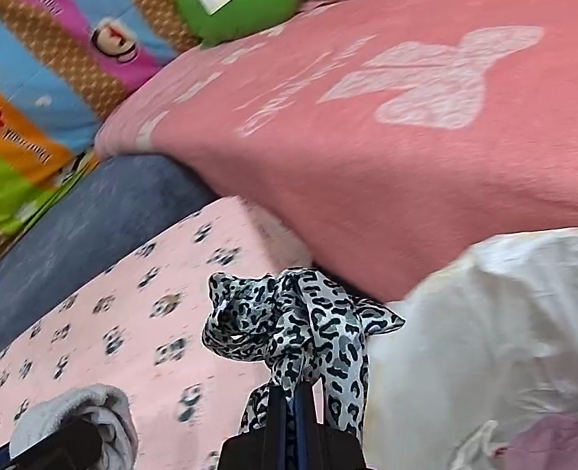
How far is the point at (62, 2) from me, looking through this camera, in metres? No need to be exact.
0.87 m.

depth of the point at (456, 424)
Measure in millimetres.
318 mm.

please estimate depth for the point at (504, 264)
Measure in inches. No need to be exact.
10 in.

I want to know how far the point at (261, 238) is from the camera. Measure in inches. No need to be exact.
18 in.

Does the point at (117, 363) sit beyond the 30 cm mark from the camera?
Yes.

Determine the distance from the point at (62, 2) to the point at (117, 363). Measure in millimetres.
987 mm.

